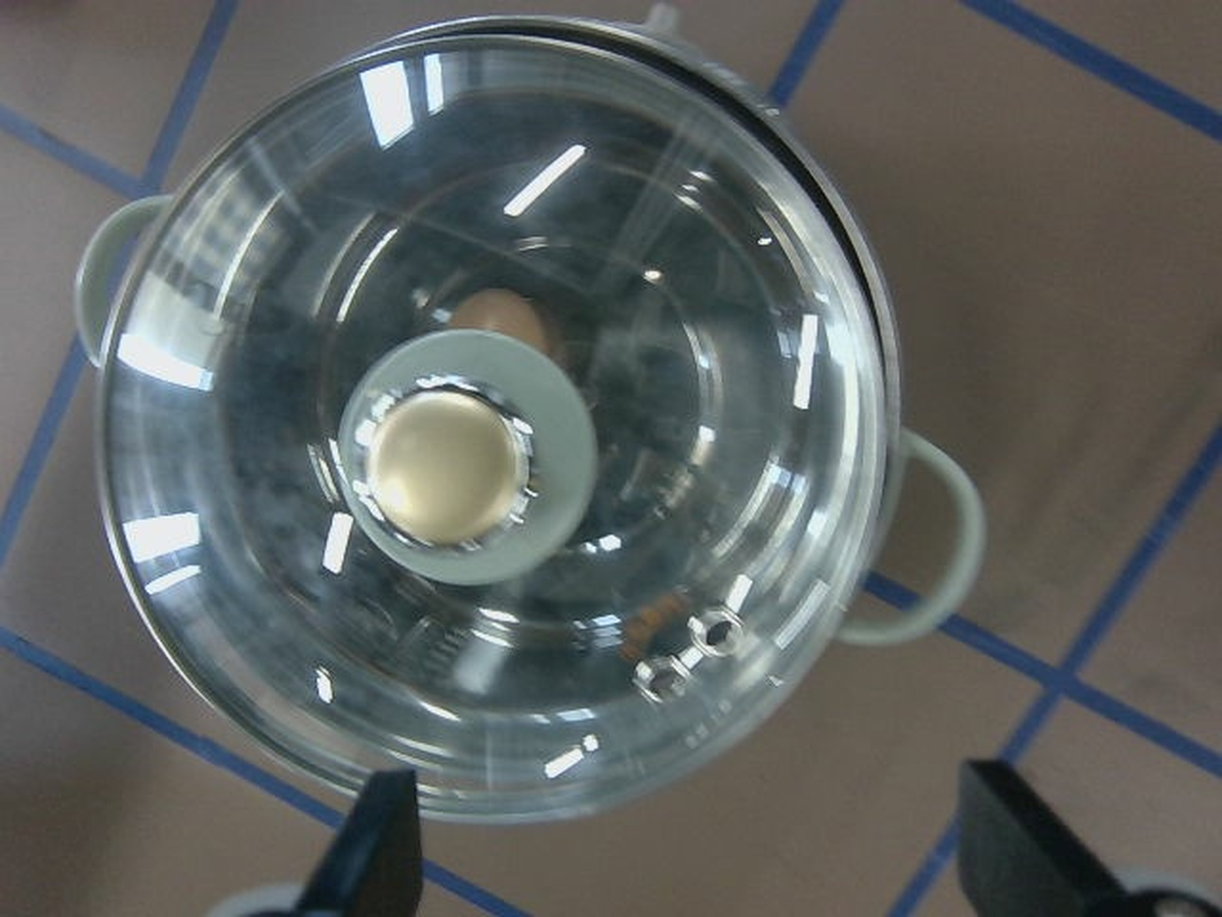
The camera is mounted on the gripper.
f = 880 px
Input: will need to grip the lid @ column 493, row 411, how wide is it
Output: It measures about 24 centimetres.
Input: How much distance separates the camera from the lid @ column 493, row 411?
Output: About 22 centimetres from the camera.
